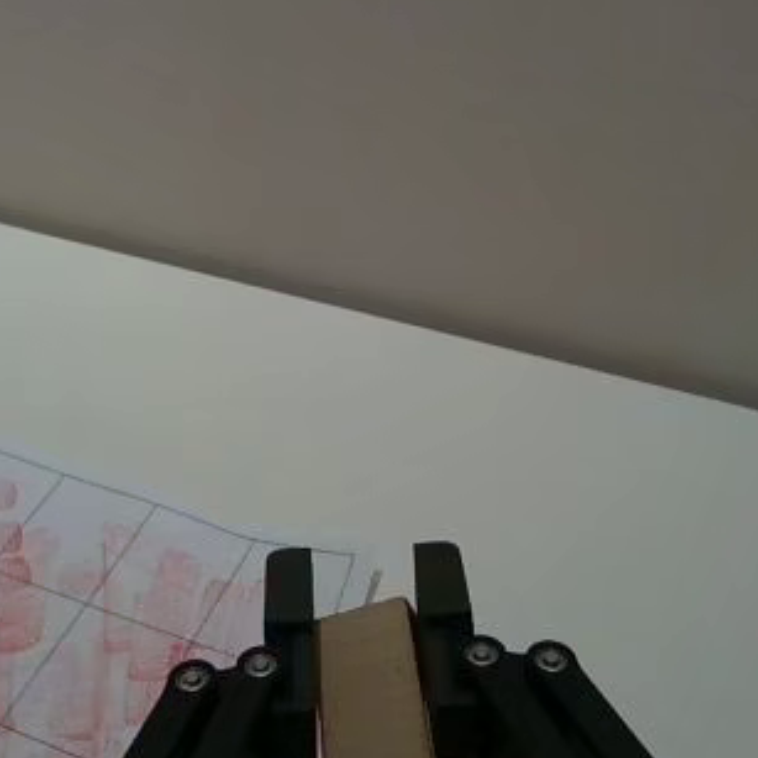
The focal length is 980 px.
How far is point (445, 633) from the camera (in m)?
0.152
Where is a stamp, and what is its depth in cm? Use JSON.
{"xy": [371, 690], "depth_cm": 14.6}
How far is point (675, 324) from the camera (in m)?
0.352
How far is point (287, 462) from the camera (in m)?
0.327
